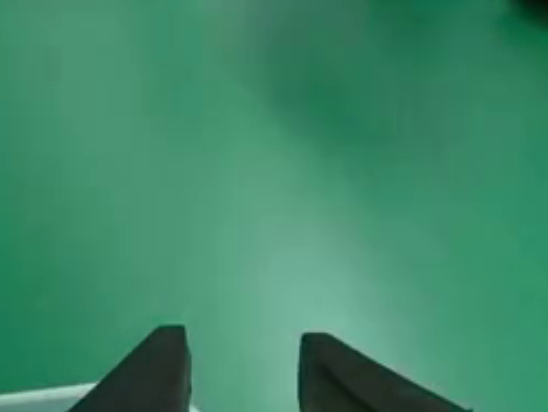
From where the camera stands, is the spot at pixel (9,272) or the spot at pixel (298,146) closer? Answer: The spot at pixel (9,272).
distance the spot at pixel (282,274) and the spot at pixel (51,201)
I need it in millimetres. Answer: 131 millimeters.
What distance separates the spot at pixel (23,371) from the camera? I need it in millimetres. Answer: 335 millimeters.
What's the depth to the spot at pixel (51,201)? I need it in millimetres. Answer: 377 millimeters.
